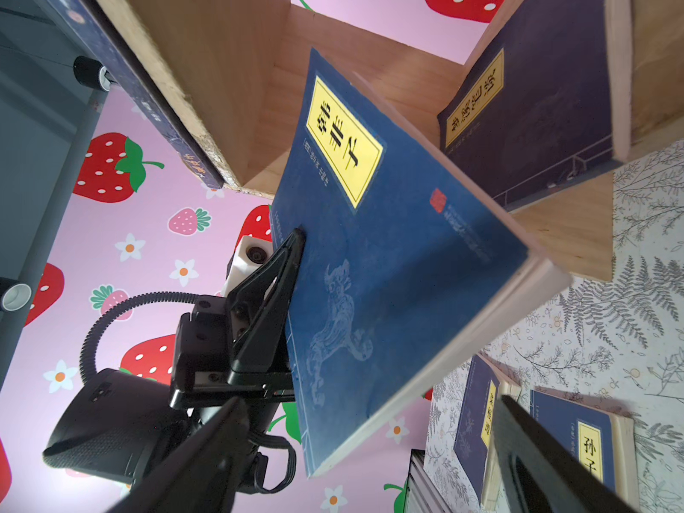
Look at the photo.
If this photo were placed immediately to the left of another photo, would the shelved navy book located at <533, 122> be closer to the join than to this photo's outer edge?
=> Yes.
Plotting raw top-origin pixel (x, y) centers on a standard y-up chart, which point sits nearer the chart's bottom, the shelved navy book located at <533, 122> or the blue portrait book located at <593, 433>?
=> The shelved navy book.
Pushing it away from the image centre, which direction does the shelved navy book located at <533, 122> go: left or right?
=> Right.
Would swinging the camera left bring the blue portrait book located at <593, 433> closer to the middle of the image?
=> No.
